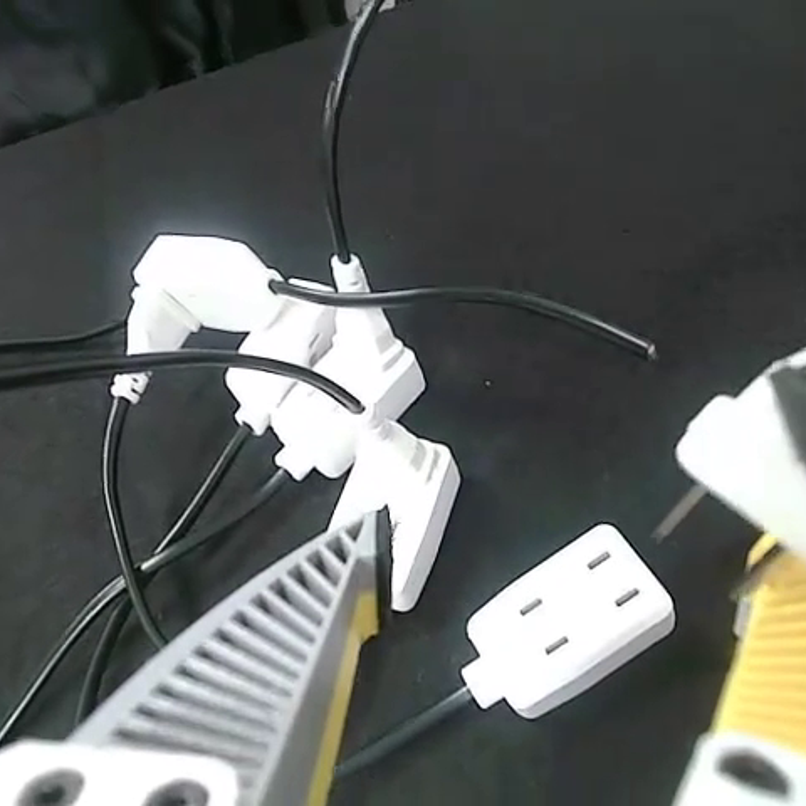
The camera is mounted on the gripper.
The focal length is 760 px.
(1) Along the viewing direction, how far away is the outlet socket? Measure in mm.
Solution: Around 201 mm.
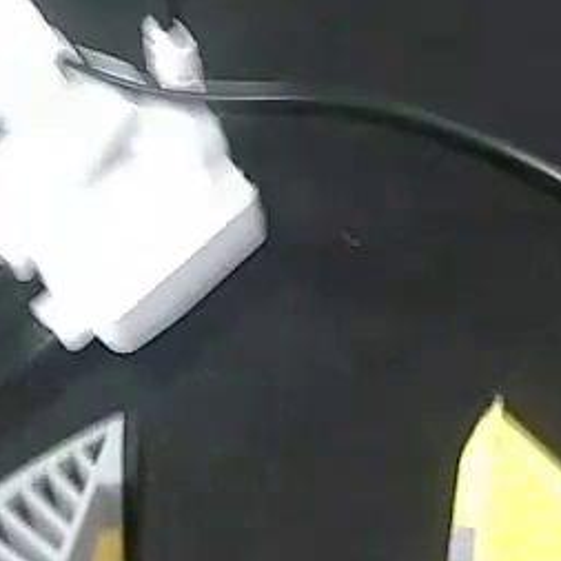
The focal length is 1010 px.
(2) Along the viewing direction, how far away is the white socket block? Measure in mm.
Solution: Around 237 mm.
